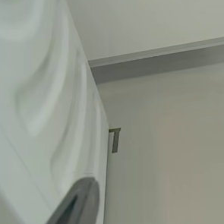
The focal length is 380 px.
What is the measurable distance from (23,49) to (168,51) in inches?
20.03

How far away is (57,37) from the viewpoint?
1.691ft

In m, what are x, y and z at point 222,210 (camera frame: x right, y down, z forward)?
(0.166, 0.147, 0.532)

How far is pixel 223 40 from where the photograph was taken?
81.9 cm

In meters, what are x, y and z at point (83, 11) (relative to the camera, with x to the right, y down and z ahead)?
(-0.054, -0.202, 0.793)

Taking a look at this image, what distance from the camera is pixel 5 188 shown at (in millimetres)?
299

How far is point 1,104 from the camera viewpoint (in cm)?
32.0

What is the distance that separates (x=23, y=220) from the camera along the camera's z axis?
31.7cm

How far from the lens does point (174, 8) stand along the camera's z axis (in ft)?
2.56

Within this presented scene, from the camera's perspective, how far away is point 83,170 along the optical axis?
513 mm

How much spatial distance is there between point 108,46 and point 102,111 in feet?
0.66

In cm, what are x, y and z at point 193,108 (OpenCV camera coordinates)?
(16.6, -0.8, 74.8)

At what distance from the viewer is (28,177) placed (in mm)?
342

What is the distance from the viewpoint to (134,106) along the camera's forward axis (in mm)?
804

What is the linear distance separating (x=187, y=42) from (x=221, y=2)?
111mm
